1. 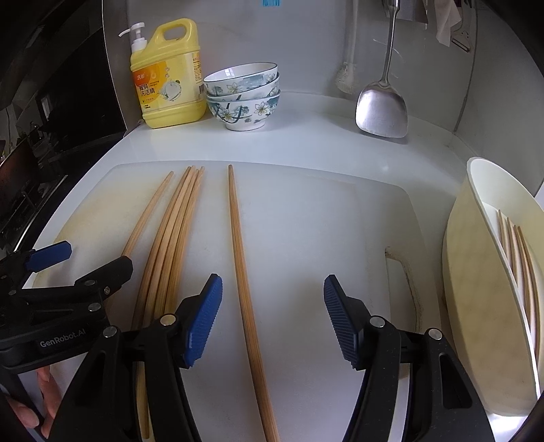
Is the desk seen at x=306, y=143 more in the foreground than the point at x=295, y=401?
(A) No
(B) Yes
A
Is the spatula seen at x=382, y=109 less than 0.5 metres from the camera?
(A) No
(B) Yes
B
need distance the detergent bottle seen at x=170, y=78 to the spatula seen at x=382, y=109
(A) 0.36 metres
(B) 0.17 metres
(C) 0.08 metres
A
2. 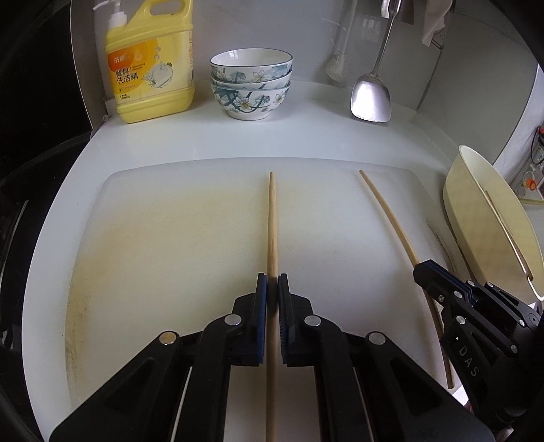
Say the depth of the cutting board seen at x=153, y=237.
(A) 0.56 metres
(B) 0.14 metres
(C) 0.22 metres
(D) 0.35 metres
B
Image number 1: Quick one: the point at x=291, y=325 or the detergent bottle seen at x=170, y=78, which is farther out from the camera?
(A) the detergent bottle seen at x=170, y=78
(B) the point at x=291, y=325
A
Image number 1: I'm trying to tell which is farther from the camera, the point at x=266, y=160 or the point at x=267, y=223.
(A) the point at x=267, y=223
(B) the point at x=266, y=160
B
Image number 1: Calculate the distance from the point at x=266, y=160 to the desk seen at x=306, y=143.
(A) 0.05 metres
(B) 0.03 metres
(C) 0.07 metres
C
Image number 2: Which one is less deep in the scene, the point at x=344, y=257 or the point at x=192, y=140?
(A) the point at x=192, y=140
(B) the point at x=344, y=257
B
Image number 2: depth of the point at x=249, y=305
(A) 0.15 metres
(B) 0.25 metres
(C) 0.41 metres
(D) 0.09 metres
D
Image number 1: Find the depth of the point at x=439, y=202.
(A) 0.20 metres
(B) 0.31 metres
A
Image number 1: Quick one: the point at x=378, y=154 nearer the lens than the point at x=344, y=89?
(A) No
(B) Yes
B
